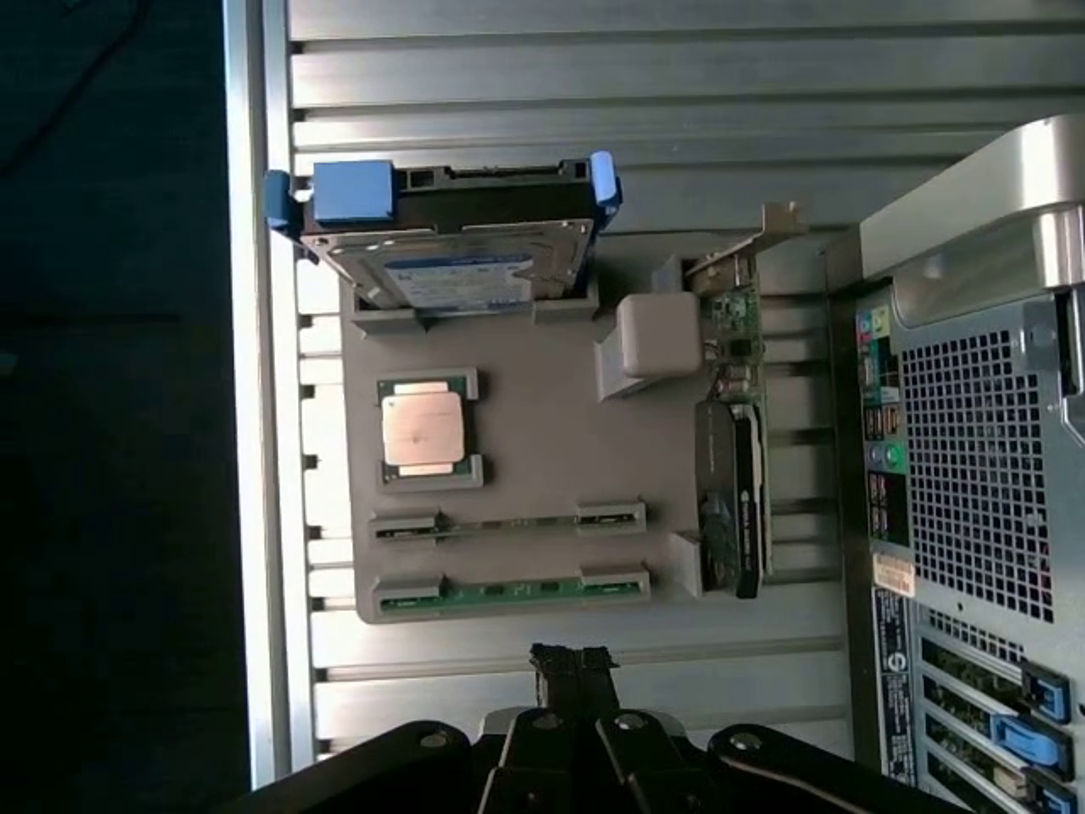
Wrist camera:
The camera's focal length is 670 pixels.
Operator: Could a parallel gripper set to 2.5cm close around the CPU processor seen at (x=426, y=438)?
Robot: No.
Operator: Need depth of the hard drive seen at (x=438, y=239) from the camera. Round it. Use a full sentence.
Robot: The estimated depth of the hard drive seen at (x=438, y=239) from the camera is 23cm.
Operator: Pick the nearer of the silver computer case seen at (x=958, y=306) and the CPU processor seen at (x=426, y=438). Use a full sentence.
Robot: In the comparison between the silver computer case seen at (x=958, y=306) and the CPU processor seen at (x=426, y=438), the closer to the camera is the silver computer case.
